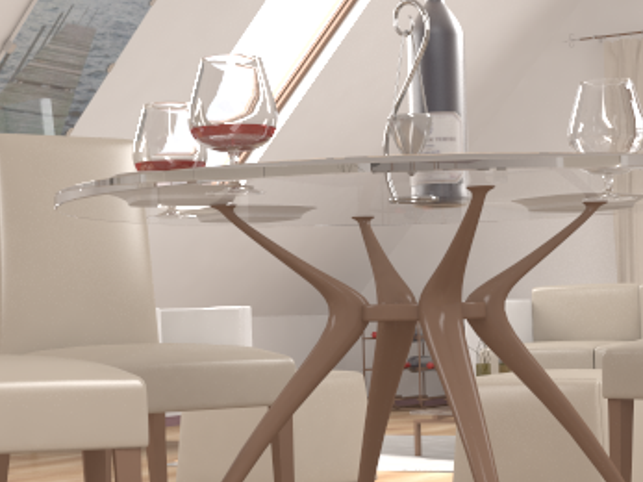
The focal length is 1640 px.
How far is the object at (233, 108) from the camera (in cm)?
248.3
